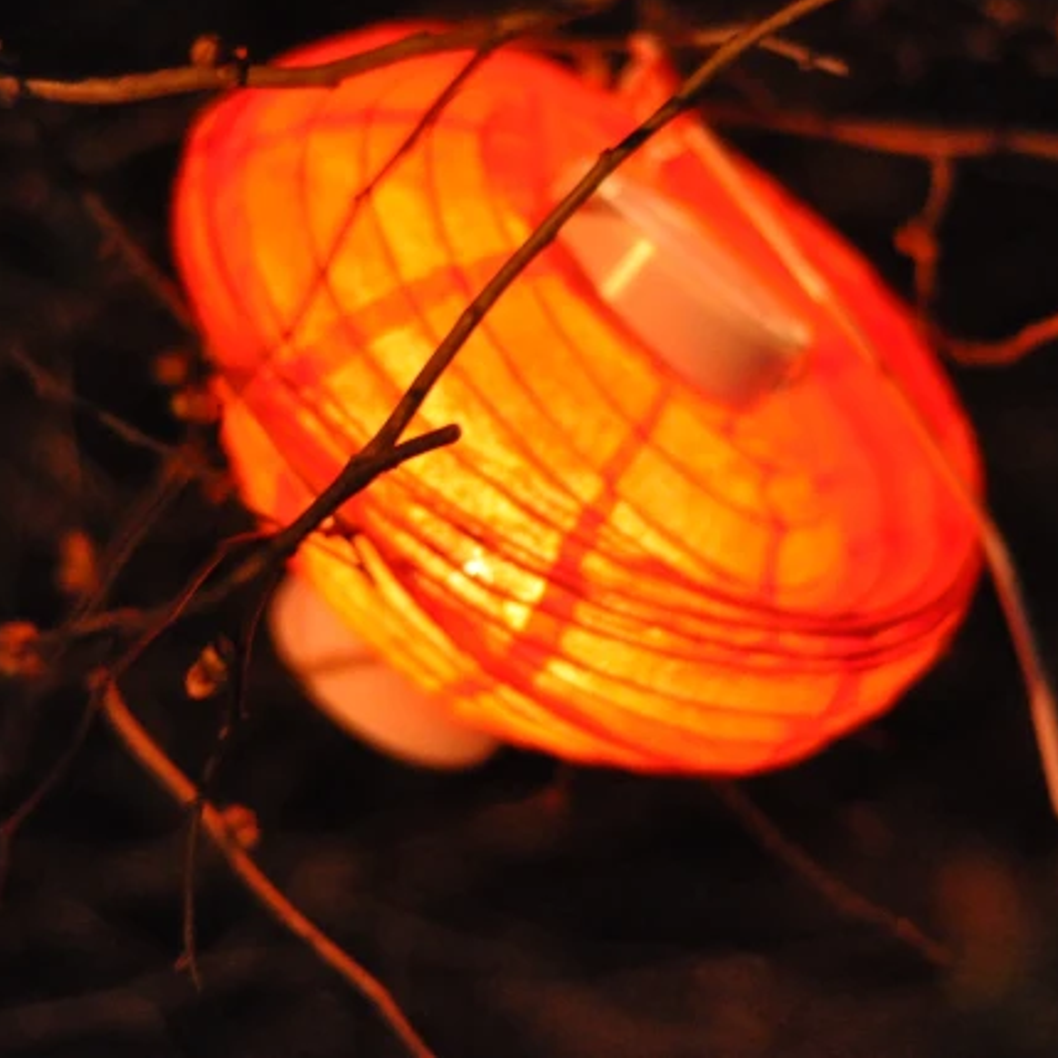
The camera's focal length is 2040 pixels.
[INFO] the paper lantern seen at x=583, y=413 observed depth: 7.8 inches
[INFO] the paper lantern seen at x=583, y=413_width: 3.6 inches
